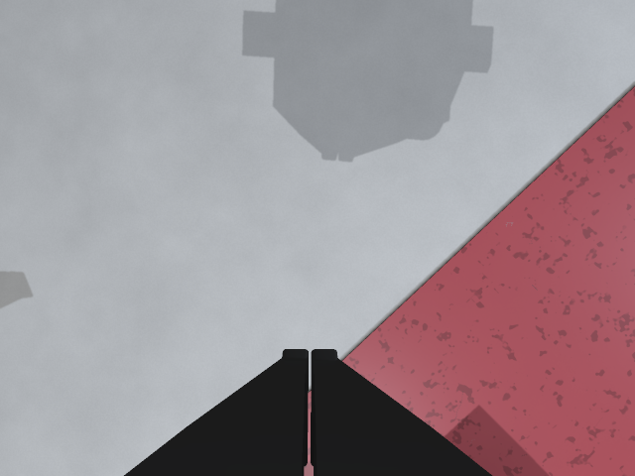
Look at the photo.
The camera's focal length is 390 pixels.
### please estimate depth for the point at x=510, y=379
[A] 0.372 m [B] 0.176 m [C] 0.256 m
B

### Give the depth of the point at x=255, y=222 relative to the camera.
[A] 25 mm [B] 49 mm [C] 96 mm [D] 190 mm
D

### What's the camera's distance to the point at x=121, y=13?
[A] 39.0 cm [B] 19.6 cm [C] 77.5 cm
B

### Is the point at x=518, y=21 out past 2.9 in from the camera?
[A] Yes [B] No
A

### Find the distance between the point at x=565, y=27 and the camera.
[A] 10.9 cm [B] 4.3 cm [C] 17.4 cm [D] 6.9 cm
C

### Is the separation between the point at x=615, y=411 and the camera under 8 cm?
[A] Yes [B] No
B

